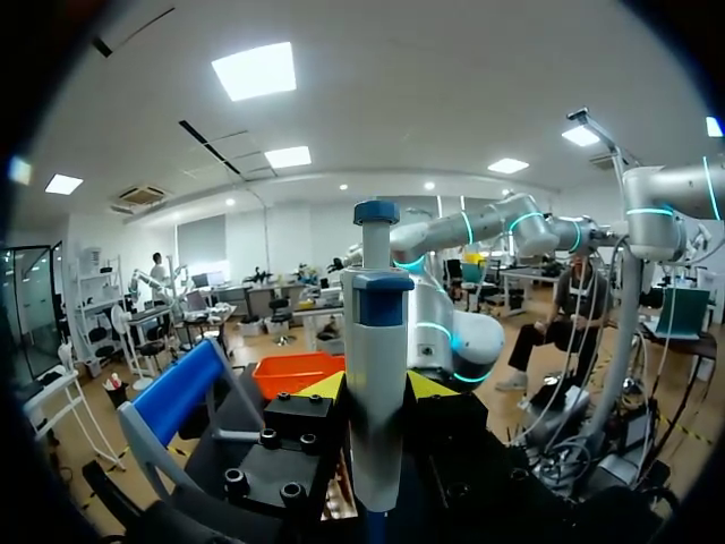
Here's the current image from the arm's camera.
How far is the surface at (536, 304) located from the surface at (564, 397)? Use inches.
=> 151.6 inches
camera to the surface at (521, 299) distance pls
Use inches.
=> 148.2 inches
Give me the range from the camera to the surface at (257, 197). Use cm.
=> 412.0 centimeters
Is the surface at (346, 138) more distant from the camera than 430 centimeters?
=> no
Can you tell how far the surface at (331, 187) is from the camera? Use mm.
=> 4332 millimeters
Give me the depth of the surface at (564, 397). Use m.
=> 0.918 meters
